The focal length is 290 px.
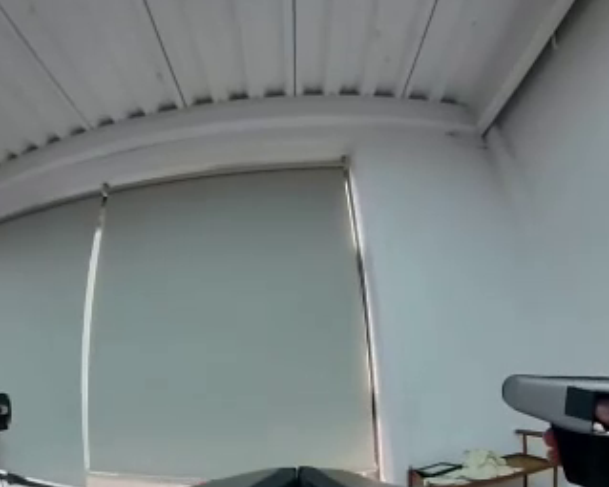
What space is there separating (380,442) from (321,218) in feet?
4.884

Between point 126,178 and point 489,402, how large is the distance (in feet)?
9.635

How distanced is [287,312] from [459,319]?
40.91 inches

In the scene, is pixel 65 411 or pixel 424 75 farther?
pixel 424 75

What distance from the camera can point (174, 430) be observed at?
1.396 m

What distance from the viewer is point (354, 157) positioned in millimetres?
2102

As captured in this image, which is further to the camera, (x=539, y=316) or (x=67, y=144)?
(x=67, y=144)

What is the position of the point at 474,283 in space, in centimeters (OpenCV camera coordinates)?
(105.4, 20.7, 165.2)

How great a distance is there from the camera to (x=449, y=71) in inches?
77.23

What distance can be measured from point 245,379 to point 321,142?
1688 millimetres

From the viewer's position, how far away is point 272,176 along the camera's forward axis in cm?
219.9

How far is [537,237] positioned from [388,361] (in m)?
1.344

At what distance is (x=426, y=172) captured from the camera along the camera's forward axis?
2.016 m

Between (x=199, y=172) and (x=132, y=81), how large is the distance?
31.83 inches

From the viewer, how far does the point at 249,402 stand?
1492 millimetres

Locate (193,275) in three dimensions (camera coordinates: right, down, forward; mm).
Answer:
(-729, 193, 1841)

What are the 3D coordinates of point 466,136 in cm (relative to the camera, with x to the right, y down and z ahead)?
(129.2, -92.0, 223.1)

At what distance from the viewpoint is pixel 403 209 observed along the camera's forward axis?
1866 mm

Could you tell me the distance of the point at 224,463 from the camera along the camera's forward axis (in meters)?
1.321

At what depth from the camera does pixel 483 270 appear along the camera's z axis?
1697 millimetres
